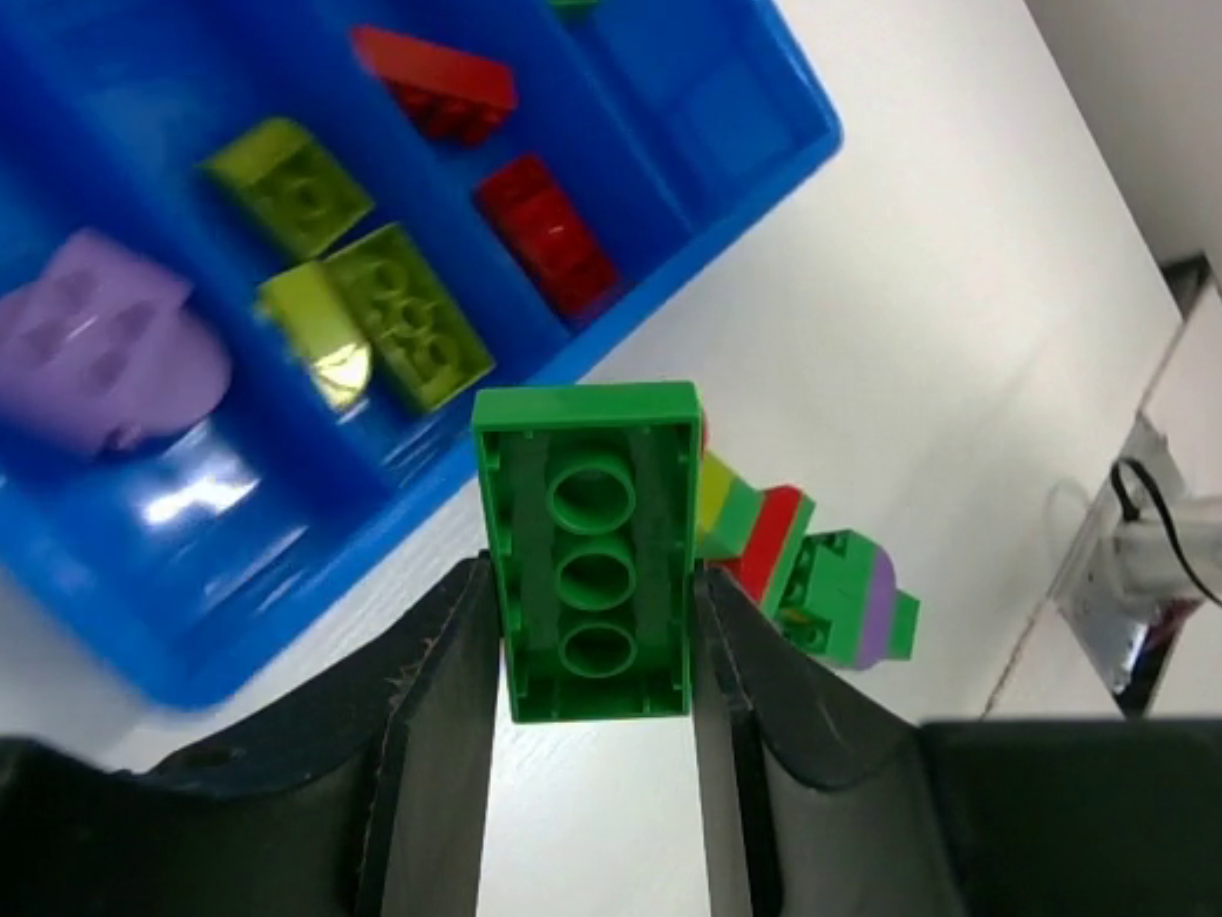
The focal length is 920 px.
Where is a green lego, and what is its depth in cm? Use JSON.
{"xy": [589, 467], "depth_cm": 13.1}
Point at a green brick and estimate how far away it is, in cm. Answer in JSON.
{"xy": [270, 170], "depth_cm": 30.7}
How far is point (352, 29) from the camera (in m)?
0.324
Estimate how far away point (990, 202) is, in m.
0.612
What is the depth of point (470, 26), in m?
0.367
